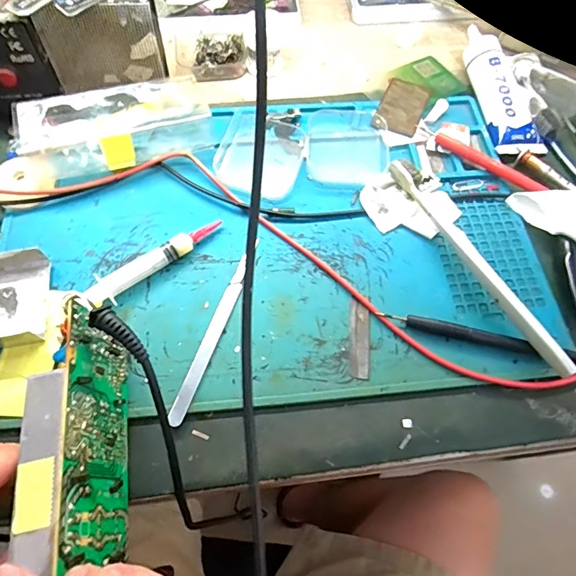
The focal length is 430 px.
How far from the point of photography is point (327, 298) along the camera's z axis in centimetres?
29.3

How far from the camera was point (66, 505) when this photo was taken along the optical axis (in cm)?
18.3

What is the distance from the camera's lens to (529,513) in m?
1.64

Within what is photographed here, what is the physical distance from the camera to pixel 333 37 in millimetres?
420

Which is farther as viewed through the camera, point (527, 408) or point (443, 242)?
point (443, 242)

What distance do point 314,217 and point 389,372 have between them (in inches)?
4.90

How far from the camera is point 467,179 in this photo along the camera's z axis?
33.9 centimetres

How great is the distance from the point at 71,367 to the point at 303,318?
13.9cm

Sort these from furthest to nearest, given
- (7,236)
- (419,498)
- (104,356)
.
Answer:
1. (419,498)
2. (7,236)
3. (104,356)

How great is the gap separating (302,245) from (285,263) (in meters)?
0.02

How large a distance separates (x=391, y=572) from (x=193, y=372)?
0.34 meters

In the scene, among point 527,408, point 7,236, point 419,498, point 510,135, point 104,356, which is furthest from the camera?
point 419,498

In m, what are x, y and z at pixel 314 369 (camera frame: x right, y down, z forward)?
(0.017, 0.051, 0.271)

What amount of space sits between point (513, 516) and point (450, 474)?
1.53 metres

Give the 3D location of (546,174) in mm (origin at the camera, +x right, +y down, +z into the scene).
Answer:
(200, -88, 335)

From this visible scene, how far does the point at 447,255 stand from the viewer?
31.1cm

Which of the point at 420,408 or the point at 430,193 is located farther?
the point at 430,193

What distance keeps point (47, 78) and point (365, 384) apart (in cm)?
31.7

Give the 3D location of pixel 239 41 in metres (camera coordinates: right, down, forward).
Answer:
(-0.044, -0.222, 0.390)

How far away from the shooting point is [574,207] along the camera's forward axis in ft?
1.02

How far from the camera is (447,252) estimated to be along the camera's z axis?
31.2cm

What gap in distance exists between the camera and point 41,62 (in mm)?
311

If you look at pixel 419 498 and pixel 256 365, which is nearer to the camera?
pixel 256 365
